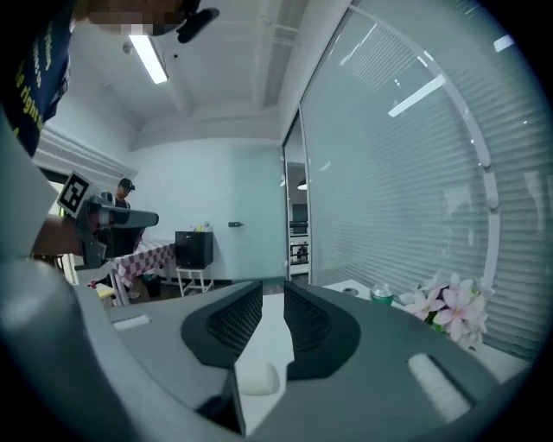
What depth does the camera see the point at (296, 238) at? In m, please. 2.508 metres.
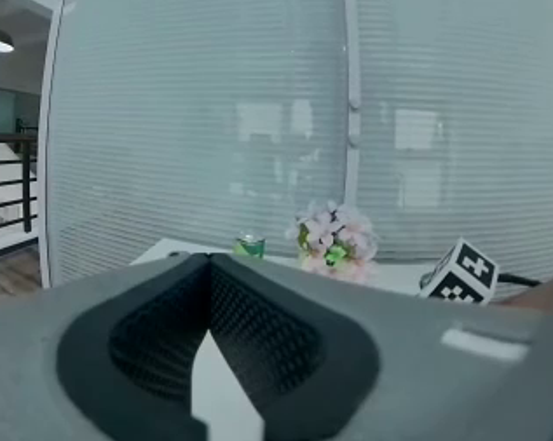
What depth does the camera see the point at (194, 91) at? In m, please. 0.676 metres.
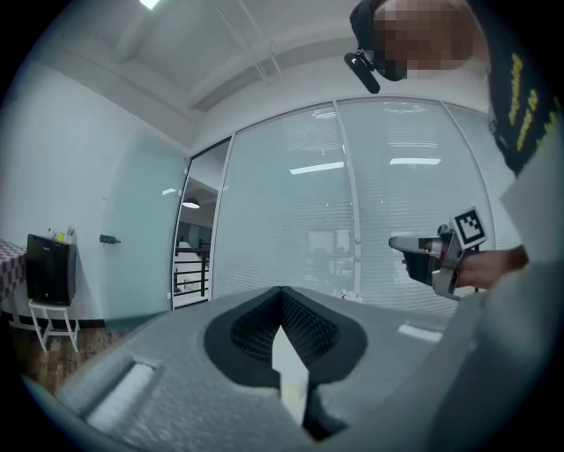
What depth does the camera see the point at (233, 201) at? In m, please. 1.088 metres.
